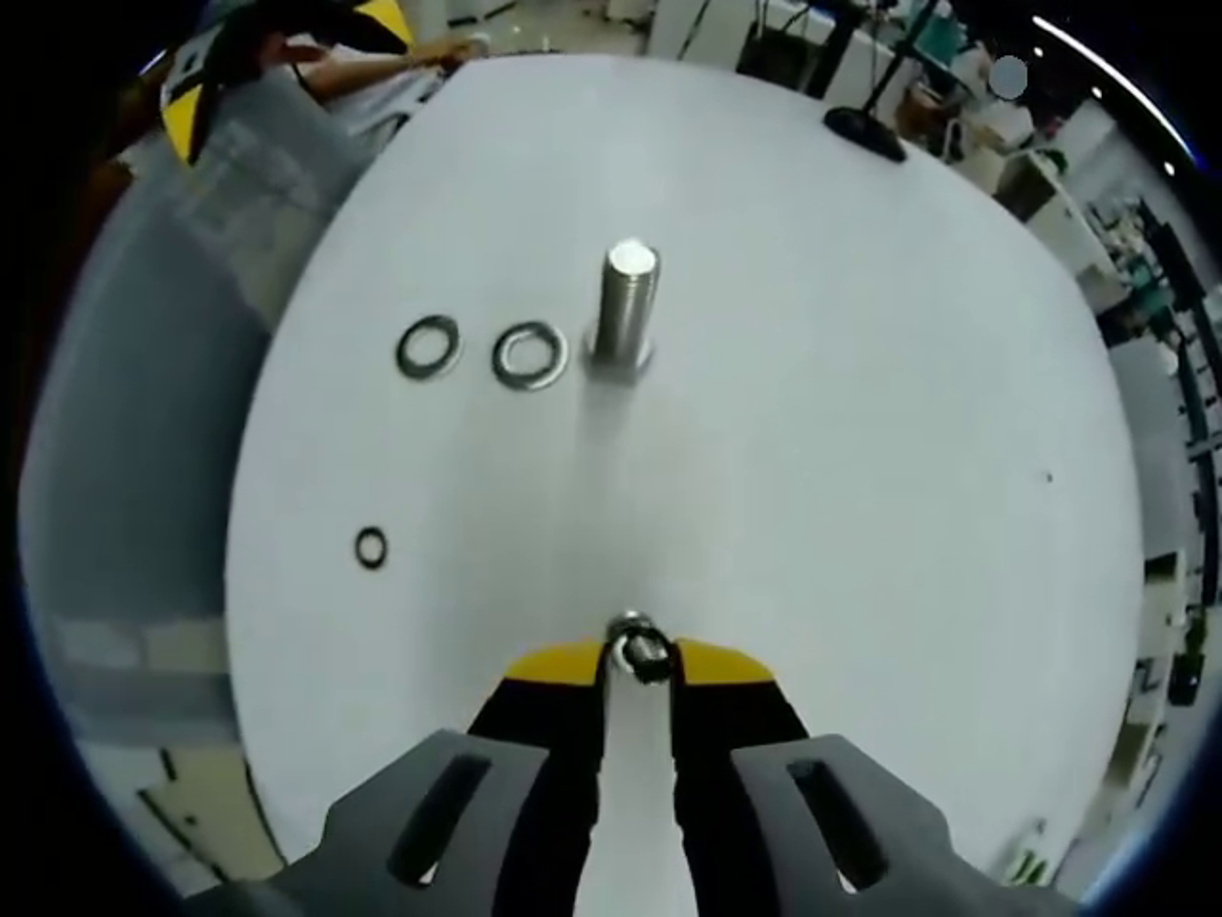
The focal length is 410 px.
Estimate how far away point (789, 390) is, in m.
0.18
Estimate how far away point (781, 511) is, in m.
0.17
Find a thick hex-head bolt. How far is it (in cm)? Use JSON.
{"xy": [625, 295], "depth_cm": 12.4}
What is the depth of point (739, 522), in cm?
16.4
